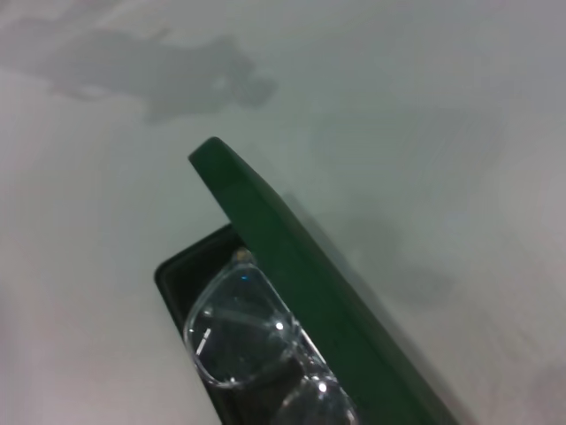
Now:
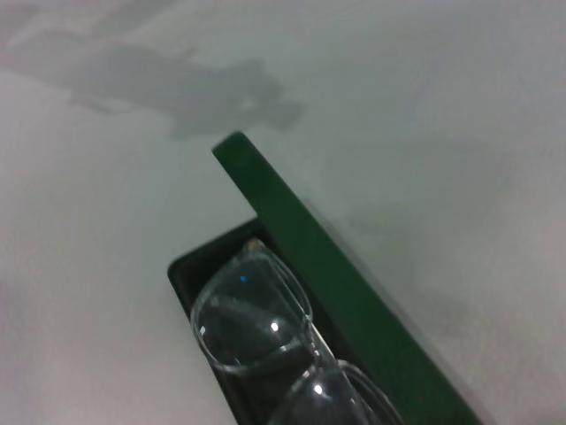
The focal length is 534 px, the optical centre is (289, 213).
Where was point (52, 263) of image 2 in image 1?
[46, 276]
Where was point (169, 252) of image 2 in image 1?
[156, 258]
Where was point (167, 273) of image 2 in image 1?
[154, 278]
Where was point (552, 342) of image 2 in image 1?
[518, 319]
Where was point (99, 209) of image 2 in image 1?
[86, 220]
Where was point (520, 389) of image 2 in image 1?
[489, 365]
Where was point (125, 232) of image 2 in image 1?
[112, 241]
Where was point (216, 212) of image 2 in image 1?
[198, 215]
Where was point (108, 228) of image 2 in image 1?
[96, 239]
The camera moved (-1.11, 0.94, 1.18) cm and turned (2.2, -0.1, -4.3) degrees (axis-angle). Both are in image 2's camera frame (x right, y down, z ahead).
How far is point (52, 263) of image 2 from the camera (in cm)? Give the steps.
Match in image 1: (46, 276)
Lens distortion: small
Without the rotation = (46, 276) rotated by (-2.2, 0.1, 4.3) degrees = (41, 278)
Parallax in y = 278 - 263 = 15 px
Pixels from centre = 278 - 213 = 65 px
Depth = (focal length * move down - pixels from centre * move ahead) / parallax = (534 * 0.94 - 65 * 1.18) / 15 = (501.96 - 76.7) / 15 = 425.26 / 15 = 28.4 cm
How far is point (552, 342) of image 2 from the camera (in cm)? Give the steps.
Match in image 1: (518, 319)
Lens distortion: small
Without the rotation = (518, 319) rotated by (-2.2, 0.1, 4.3) degrees = (512, 358)
Parallax in x = 512 - 552 = -40 px
Pixels from centre = 512 - 289 = 223 px
Depth = (focal length * move right - pixels from centre * move ahead) / parallax = (534 * (-1.11) - 223 * 1.18) / (-40) = (-592.74 - 263.14) / (-40) = -855.88 / (-40) = 21.4 cm
